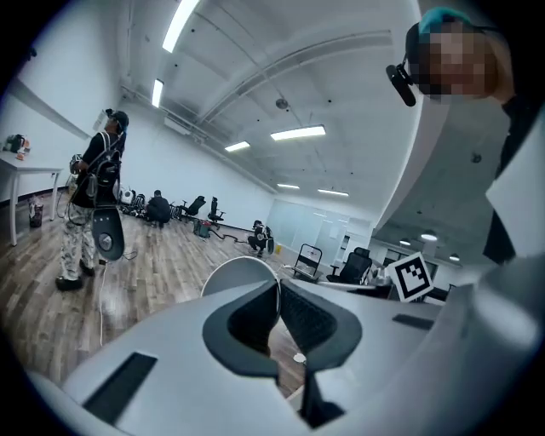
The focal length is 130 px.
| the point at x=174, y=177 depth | 388.7 centimetres |
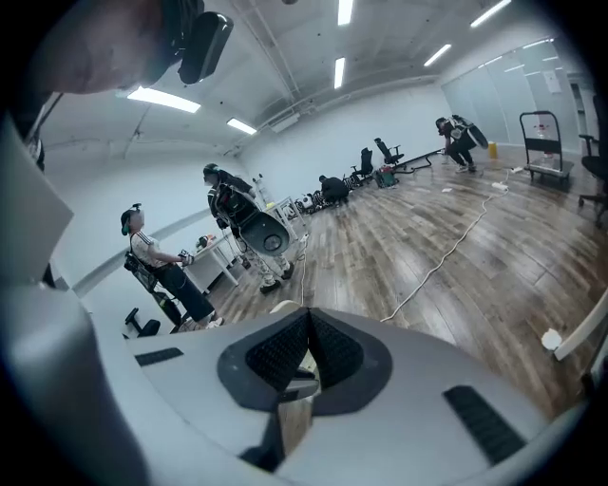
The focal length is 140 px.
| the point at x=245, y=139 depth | 425.5 centimetres |
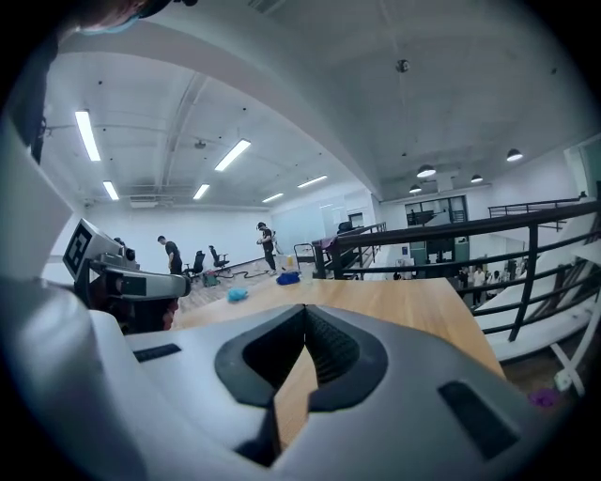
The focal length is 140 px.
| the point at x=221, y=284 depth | 370.0 centimetres |
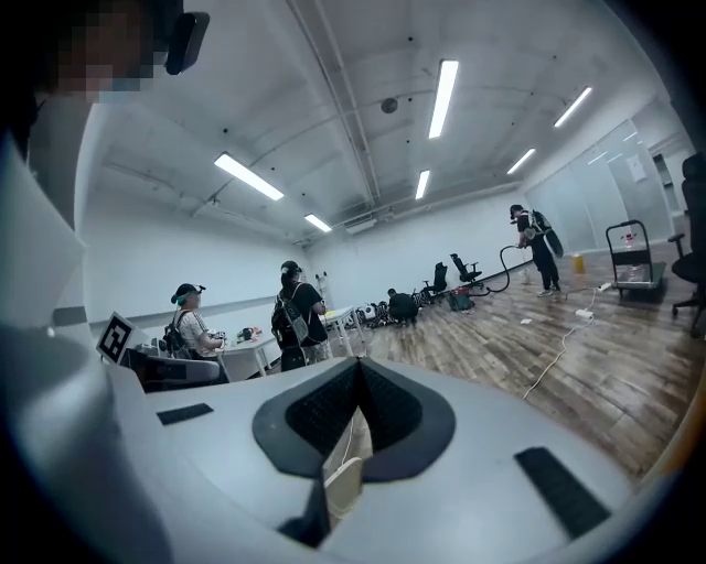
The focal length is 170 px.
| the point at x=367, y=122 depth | 226.8 centimetres |
